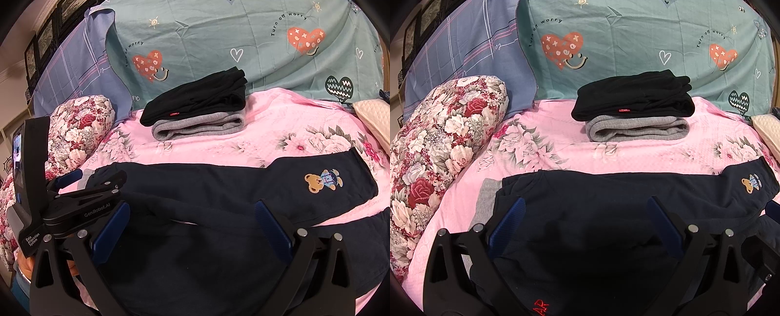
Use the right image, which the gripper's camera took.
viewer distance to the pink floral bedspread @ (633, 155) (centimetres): 28.1
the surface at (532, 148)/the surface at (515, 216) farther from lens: surface at (532, 148)
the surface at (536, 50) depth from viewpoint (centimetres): 42.9
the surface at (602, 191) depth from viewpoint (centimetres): 21.7
